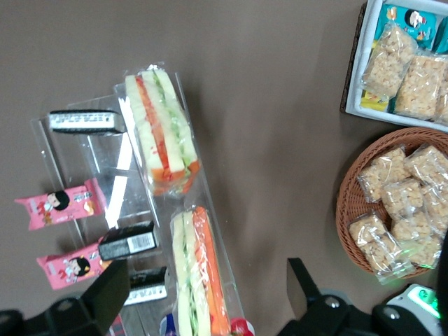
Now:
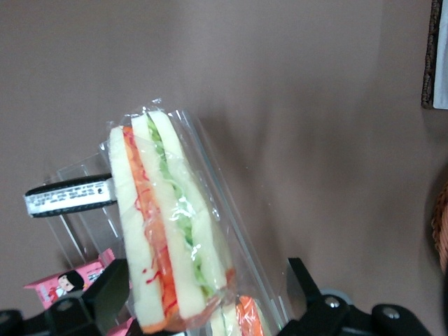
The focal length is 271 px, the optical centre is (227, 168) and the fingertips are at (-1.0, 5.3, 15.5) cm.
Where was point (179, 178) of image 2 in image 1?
[173, 108]
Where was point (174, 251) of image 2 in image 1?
[169, 141]
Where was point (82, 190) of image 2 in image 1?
[94, 116]
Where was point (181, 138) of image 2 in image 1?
[174, 89]
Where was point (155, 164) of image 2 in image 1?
[158, 99]
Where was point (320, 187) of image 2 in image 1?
[263, 157]
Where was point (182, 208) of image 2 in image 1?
[174, 122]
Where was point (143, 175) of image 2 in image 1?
[149, 104]
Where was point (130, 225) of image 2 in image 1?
[142, 127]
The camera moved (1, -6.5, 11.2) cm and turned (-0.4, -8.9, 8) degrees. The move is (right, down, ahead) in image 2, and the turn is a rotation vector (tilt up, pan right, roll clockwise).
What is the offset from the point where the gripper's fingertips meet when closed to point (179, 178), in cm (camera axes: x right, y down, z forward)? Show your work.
Match in image 1: (173, 108)
Lens distortion: small
Corrected for the turn = (173, 108) rotated by (0.4, 8.9, -8) degrees = (208, 112)
Disparity in y = 112 - 178 = -66 px
Pixels from centre = 112 - 168 = -56 px
Depth = (focal length * move down - pixels from centre * move ahead) / disparity = (271 * (-6.5) - (-56) * 11.2) / (-66) = (-1761.5 - (-627.2)) / (-66) = -1134.3 / (-66) = 17.2 cm
Right of the camera = (x - centre x) * depth / focal length = (179 - 227) * 17.2 / 271 = -3.0 cm
Down from the camera = (y - centre y) * depth / focal length = (178 - 168) * 17.2 / 271 = 0.6 cm
Offset = (right, down, depth) - fingertips = (-3.0, 0.6, 17.2) - (-1.0, 5.3, 15.5) = (-2.0, -4.7, 1.7) cm
Between the fingers? no
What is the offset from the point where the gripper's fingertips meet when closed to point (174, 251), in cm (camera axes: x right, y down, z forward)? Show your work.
Match in image 1: (169, 141)
Lens distortion: small
Corrected for the turn = (169, 141) rotated by (0.4, 8.9, -8) degrees = (209, 145)
Disparity in y = 145 - 251 = -106 px
Pixels from centre = 145 - 168 = -23 px
Depth = (focal length * move down - pixels from centre * move ahead) / disparity = (271 * (-6.5) - (-23) * 11.2) / (-106) = (-1761.5 - (-257.6)) / (-106) = -1503.9 / (-106) = 14.2 cm
Right of the camera = (x - centre x) * depth / focal length = (174 - 227) * 14.2 / 271 = -2.8 cm
Down from the camera = (y - centre y) * depth / focal length = (251 - 168) * 14.2 / 271 = 4.3 cm
Offset = (right, down, depth) - fingertips = (-2.8, 4.3, 14.2) - (-1.0, 5.3, 15.5) = (-1.8, -1.0, -1.3) cm
Between the fingers? maybe
